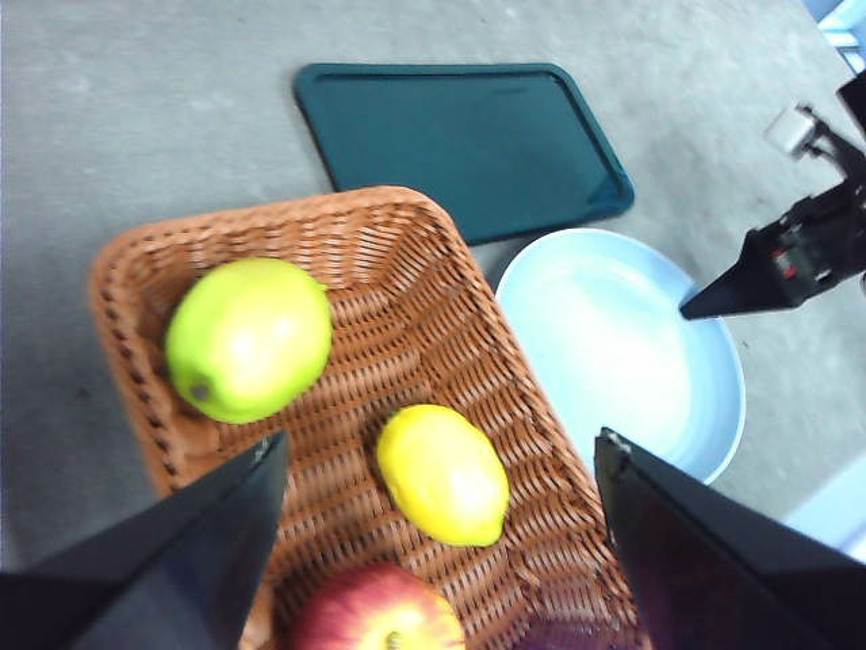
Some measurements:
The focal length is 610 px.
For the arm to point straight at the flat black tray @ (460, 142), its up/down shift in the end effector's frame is 0.036m up.
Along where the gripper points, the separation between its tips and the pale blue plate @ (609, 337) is 0.330m.
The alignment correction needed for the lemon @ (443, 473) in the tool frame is 0.001m left and 0.102m down.
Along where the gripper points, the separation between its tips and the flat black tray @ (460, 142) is 0.408m.
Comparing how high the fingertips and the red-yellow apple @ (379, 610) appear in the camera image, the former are higher.
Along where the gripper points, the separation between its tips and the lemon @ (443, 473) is 0.151m.
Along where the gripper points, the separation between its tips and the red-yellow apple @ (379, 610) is 0.105m.
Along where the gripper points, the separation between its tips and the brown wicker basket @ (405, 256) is 0.272m.
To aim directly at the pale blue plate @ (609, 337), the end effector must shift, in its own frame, down.
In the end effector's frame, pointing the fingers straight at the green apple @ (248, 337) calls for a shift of 0.088m left and 0.030m down.
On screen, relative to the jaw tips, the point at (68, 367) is higher.
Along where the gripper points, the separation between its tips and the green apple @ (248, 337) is 0.150m.
